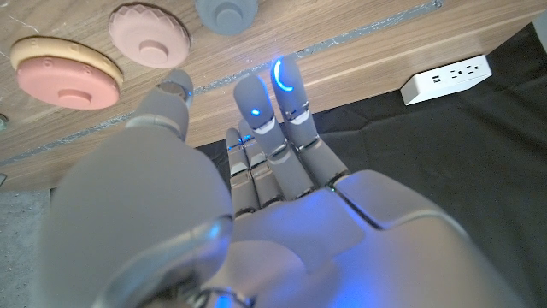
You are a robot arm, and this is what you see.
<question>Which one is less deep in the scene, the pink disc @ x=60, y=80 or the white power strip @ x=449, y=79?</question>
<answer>pink disc</answer>
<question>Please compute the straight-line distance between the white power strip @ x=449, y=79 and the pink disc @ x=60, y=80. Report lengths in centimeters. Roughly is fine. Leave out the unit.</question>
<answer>66</answer>
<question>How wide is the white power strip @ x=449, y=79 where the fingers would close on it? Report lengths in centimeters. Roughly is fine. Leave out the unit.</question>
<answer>7</answer>
